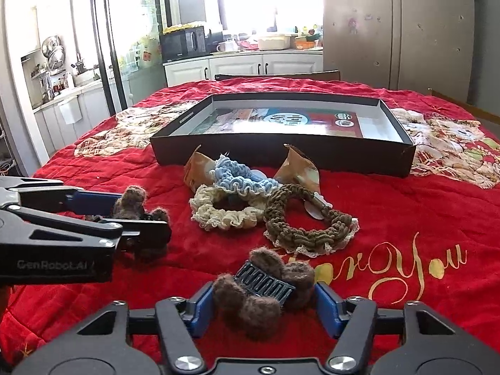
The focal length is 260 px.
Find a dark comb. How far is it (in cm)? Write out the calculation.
Pixel: (263, 292)
Endpoints: (238, 270), (288, 298)
Apparent size = √((288 − 238)² + (298 − 270)²) = 57 px
True size ≈ 3.1 cm
Distance = focal length × true size ÷ apparent size = 260 × 3.1 ÷ 57 = 14.1 cm
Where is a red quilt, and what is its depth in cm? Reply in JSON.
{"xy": [445, 219], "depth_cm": 21.0}
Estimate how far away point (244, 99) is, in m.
0.45
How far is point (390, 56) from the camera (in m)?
1.12
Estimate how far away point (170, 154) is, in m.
0.31
